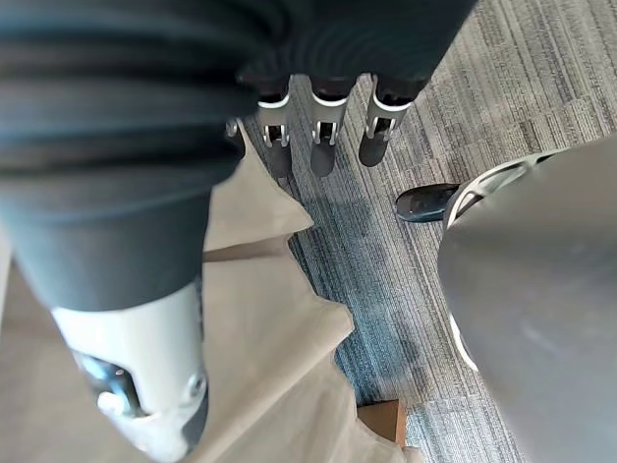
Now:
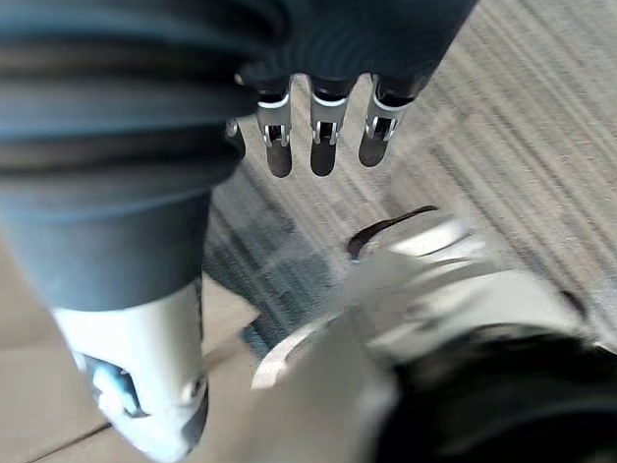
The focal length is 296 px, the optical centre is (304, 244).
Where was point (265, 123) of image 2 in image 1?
on the gripper
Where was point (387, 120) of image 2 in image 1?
on the gripper
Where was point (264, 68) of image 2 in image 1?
on the gripper
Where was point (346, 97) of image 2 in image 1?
on the gripper
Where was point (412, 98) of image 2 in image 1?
on the gripper
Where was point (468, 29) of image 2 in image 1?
[611, 10]
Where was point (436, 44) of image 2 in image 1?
on the gripper
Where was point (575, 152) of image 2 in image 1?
out of view
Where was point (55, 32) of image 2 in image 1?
on the gripper
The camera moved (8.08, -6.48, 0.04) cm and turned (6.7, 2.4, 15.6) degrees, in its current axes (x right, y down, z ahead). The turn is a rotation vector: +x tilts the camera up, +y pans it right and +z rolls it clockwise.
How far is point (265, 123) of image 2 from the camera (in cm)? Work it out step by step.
In image 1: it moves with the camera, so can't triangulate
Depth: about 14.9 cm
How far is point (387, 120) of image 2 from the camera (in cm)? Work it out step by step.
In image 1: it moves with the camera, so can't triangulate
Depth: about 14.0 cm
